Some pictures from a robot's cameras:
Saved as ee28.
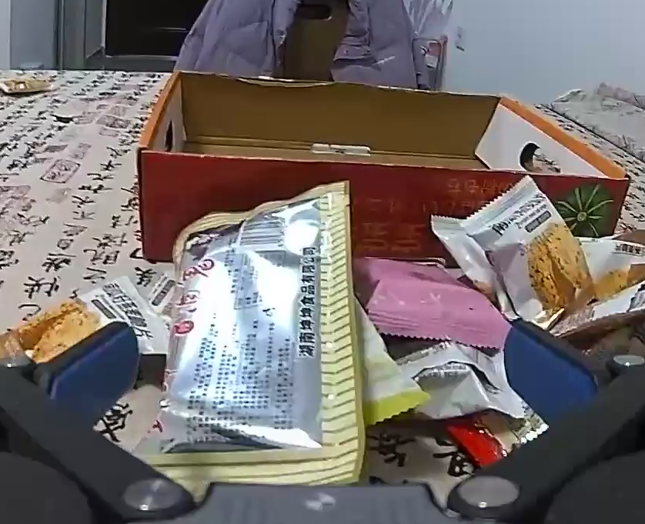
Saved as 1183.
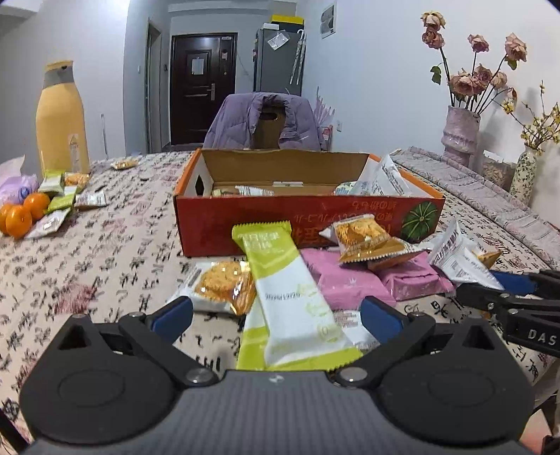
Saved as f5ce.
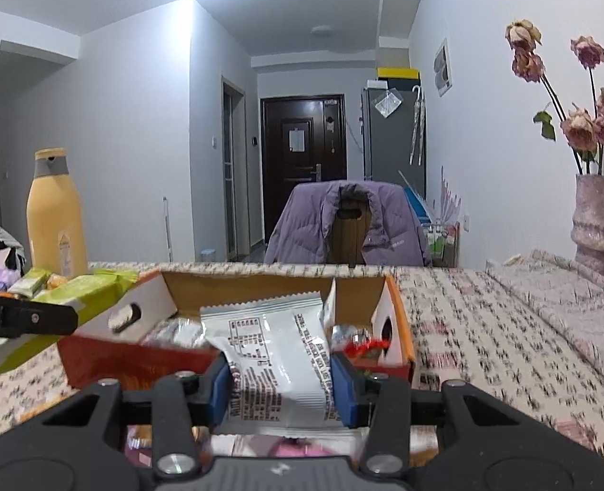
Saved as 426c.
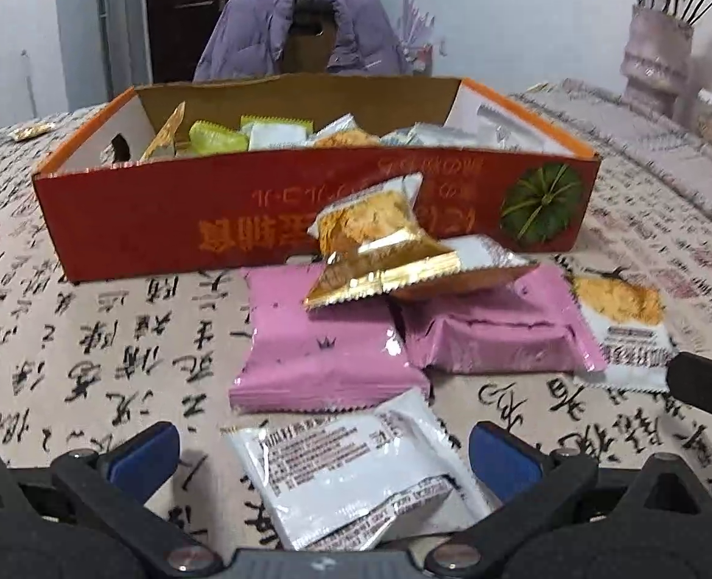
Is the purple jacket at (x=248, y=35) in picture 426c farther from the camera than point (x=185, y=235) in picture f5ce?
No
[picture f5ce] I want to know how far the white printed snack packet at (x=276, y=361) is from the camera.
13 centimetres
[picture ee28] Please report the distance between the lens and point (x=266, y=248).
25 centimetres
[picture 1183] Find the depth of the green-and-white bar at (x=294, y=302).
17 centimetres
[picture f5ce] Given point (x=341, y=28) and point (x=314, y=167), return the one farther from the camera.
Point (x=314, y=167)
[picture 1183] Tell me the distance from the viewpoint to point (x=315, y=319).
15 centimetres
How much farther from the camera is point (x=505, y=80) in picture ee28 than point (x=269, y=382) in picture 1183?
166 centimetres
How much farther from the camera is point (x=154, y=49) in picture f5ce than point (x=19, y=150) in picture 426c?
219 centimetres
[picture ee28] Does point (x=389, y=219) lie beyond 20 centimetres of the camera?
Yes
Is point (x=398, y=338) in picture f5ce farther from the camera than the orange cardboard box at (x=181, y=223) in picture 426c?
Yes
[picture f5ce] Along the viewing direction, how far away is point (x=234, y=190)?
405 centimetres
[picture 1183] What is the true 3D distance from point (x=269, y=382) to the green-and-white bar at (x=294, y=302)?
11 centimetres
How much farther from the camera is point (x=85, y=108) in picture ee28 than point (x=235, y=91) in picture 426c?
21 centimetres
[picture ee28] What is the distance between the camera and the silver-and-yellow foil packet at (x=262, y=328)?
21 centimetres
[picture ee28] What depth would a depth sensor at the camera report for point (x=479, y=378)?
23 centimetres
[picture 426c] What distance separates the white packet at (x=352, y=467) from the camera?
13 centimetres
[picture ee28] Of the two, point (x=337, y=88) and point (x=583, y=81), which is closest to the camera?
Point (x=337, y=88)
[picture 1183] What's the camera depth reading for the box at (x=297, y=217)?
27 centimetres
